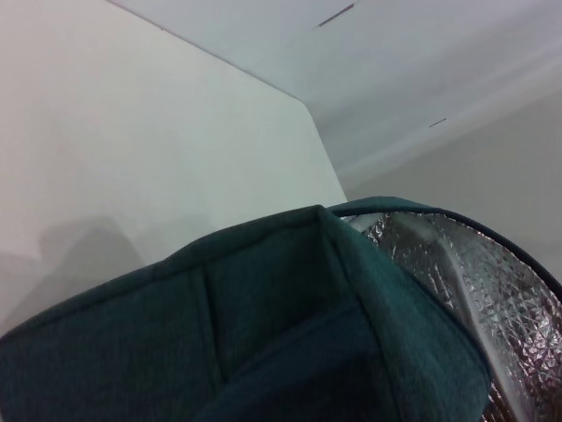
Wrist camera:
Q: Which has more distance from the camera: the surface at (272, 198) or the surface at (77, 10)?
A: The surface at (272, 198).
Q: How far would I have to move to get from the surface at (555, 203) to the surface at (392, 84) in a straight line? Round it.
A: 67cm.
Q: What's the range from the camera to the surface at (496, 38)? Round it.
A: 86cm.
Q: In this picture, how far from the camera is the surface at (555, 203)? Round it.
A: 135cm.
Q: How far off is the surface at (124, 17) from whoever took this picture? Round it.
A: 47cm.
Q: Checking: how far is the surface at (392, 84) from my camera right now? Round it.
A: 90cm.
Q: Give me the direct distance from the surface at (497, 117) to the surface at (496, 38). Round it.
A: 53cm.
